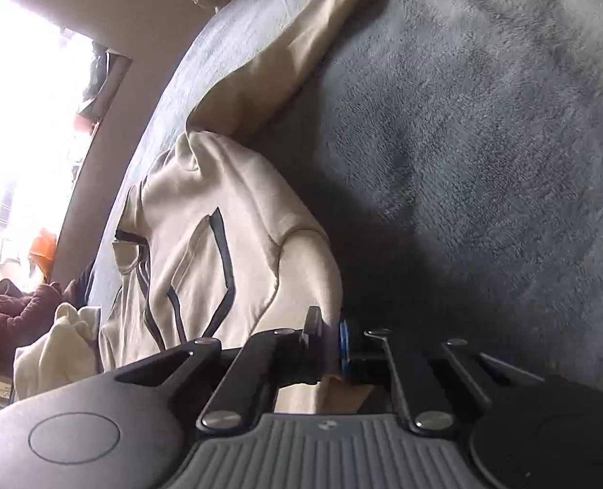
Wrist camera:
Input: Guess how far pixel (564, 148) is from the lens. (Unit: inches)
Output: roughly 5.1 in
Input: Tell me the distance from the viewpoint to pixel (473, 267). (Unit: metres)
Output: roughly 0.151 m
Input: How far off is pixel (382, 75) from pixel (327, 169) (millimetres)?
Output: roughly 79 mm
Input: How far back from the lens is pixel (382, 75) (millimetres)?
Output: roughly 231 mm
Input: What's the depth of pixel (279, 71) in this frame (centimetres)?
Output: roughly 29.8 cm
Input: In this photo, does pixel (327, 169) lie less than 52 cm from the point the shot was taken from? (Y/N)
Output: Y
